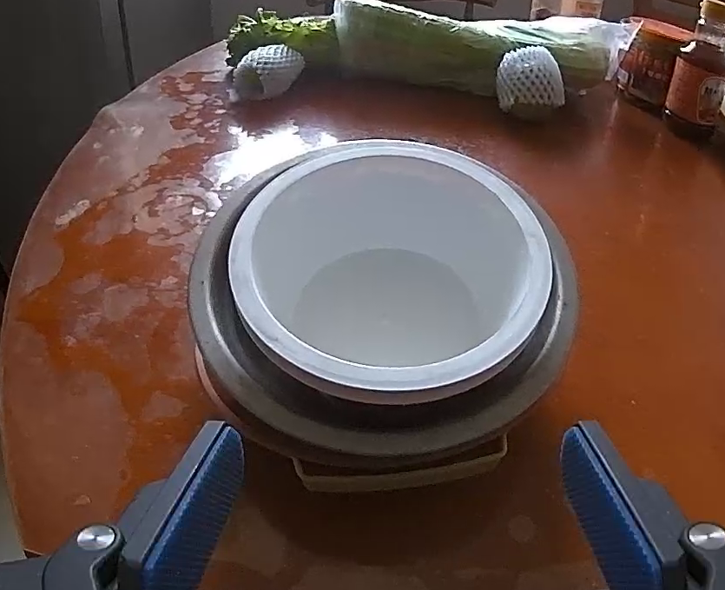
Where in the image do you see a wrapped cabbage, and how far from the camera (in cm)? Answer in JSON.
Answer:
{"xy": [464, 50], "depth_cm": 46.1}

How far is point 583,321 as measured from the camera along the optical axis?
0.267 m

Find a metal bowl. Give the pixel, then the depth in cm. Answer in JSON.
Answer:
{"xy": [230, 359], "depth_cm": 17.0}

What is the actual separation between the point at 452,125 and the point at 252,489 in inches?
14.01

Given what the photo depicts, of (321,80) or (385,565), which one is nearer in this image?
(385,565)

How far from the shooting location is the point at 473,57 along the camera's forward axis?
46.4 centimetres

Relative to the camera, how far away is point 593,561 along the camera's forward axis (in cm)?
17.1

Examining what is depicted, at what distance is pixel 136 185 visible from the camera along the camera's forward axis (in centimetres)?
37.1

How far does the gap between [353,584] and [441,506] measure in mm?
46

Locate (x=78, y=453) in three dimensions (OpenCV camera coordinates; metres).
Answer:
(-0.126, 0.069, 0.205)

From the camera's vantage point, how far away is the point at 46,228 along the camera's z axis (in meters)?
0.329

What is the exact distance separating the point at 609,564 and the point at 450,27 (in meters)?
0.480

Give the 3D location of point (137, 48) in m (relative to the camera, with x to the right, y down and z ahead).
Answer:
(-0.456, -0.484, 0.913)

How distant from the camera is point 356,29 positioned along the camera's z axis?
0.472m

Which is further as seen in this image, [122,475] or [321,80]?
[321,80]

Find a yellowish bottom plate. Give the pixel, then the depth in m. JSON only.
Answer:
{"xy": [404, 473], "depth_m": 0.172}

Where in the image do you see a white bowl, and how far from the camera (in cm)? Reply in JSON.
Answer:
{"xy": [386, 263], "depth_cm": 22.2}

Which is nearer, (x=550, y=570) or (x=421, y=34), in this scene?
(x=550, y=570)

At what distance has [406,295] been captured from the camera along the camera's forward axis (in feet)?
0.686

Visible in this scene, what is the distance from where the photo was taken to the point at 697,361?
24.3 centimetres

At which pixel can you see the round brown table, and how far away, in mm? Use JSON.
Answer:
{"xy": [716, 307], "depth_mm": 275}

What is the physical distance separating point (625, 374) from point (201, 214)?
0.896ft
